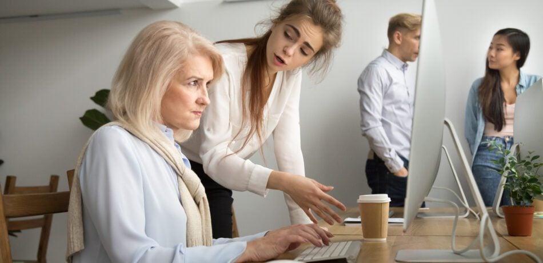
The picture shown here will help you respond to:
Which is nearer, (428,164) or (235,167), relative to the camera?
(428,164)

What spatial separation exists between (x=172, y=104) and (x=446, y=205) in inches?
112

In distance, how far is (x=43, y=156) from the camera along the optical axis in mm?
4660

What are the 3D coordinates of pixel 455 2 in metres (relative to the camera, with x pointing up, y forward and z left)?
(0.90, 4.04, -1.29)

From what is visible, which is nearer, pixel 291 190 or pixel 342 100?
pixel 291 190

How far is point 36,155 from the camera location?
4676 mm

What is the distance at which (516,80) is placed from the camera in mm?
3711

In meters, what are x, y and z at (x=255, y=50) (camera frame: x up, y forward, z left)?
(0.28, 2.00, 0.05)

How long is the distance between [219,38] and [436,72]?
3505mm

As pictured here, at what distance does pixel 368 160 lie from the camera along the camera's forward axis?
3623 millimetres

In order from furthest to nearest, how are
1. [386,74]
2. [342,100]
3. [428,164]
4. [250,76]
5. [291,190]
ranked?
[342,100] > [386,74] > [250,76] > [291,190] > [428,164]

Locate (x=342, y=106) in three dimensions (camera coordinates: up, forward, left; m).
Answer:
(0.18, 4.18, -0.51)

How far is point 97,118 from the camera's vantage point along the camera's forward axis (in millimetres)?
4363

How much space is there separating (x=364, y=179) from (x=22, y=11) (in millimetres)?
3015

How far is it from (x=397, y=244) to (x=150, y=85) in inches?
25.4

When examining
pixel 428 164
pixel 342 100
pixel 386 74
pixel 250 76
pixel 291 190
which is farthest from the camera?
pixel 342 100

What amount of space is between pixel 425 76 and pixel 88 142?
0.67m

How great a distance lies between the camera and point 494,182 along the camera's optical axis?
345 centimetres

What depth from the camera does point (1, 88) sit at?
4797 mm

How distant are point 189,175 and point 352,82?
118 inches

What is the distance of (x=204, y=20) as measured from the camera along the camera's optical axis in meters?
4.42

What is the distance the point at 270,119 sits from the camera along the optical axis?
2.05 meters

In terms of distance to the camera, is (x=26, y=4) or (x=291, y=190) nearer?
(x=291, y=190)
